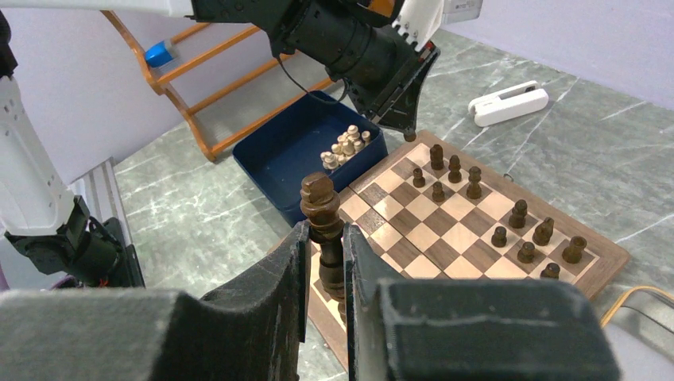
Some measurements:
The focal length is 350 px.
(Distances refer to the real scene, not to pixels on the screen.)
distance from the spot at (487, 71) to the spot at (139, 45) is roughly 61 cm
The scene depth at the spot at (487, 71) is 59 cm.
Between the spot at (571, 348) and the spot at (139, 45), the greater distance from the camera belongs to the spot at (139, 45).
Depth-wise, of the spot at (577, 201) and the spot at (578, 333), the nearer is the spot at (578, 333).
